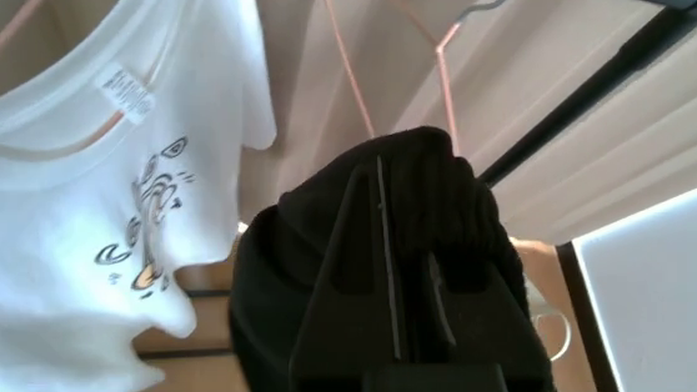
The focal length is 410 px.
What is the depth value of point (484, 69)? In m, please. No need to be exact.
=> Point (484, 69) sits about 0.71 m away.
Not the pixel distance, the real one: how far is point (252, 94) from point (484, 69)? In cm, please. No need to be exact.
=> Roughly 41 cm in a straight line.
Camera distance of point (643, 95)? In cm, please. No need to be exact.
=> About 75 cm.
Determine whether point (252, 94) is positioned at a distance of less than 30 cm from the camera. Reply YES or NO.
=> NO
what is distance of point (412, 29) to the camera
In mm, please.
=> 574 mm.
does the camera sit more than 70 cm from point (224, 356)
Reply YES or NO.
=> YES
